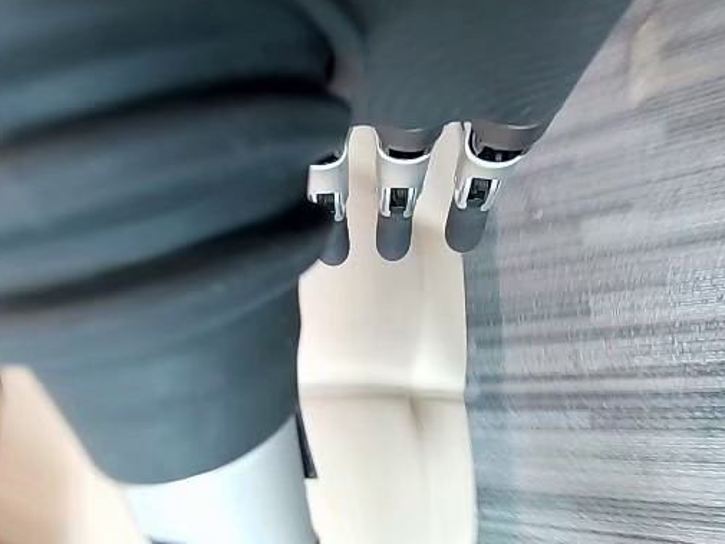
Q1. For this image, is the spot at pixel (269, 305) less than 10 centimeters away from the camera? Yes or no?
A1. yes

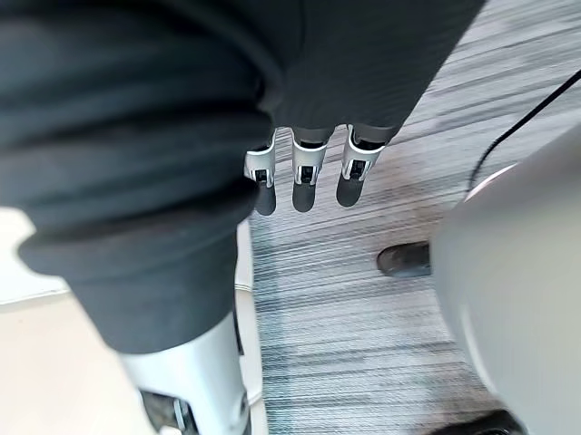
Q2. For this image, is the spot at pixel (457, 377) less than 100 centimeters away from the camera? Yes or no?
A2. yes

